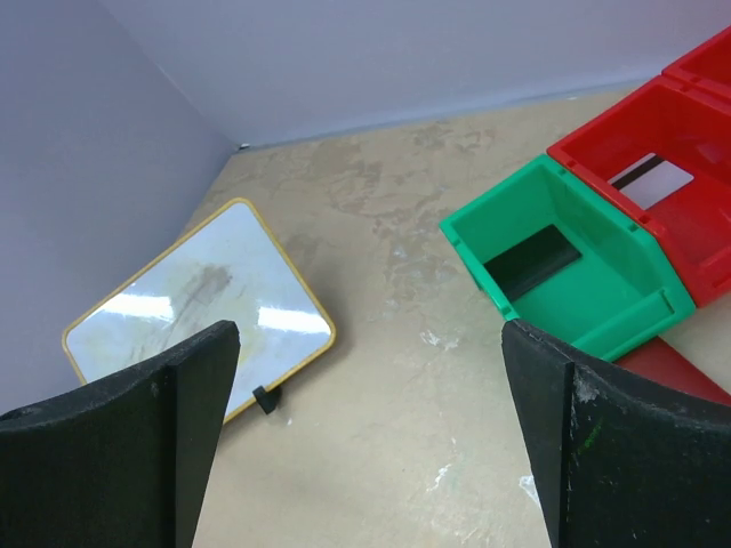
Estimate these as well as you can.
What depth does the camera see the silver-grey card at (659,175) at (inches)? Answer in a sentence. In camera coordinates, the silver-grey card at (659,175) has a depth of 17.0 in.
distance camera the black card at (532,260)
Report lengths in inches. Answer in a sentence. The scene depth at the black card at (532,260) is 17.7 in.
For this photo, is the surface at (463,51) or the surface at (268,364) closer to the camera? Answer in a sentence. Between the surface at (463,51) and the surface at (268,364), the one that comes first in depth is the surface at (268,364).
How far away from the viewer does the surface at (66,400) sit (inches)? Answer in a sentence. The camera is separated from the surface at (66,400) by 3.2 in.
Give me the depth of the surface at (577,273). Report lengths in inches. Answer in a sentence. The image puts the surface at (577,273) at a depth of 16.5 in.
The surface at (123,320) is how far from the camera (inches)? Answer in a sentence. Measured from the camera, the surface at (123,320) is 21.2 in away.
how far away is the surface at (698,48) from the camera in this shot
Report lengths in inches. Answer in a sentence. The image puts the surface at (698,48) at a depth of 15.4 in.
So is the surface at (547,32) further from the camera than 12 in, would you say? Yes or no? Yes.
